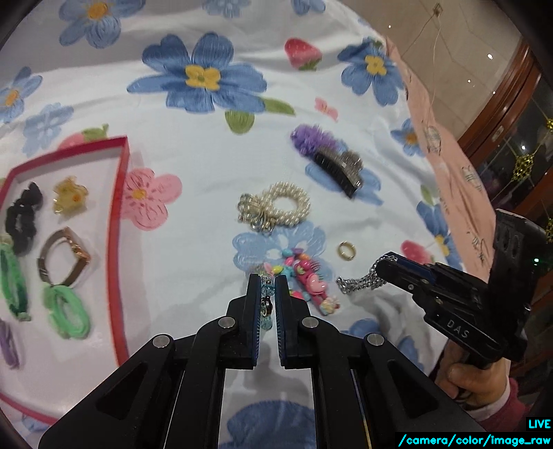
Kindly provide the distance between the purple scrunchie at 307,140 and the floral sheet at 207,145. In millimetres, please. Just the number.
159
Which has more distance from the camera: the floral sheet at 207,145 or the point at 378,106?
point at 378,106
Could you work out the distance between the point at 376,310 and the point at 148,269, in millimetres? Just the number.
233
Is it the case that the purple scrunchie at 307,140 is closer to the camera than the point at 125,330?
no
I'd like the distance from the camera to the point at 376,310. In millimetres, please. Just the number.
200
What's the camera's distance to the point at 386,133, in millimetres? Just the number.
507
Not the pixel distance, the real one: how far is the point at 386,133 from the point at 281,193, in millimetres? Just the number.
480
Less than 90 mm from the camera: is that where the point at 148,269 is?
no
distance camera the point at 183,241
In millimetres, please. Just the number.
185
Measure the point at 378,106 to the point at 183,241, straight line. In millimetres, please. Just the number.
649
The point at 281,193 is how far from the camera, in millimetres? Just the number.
252
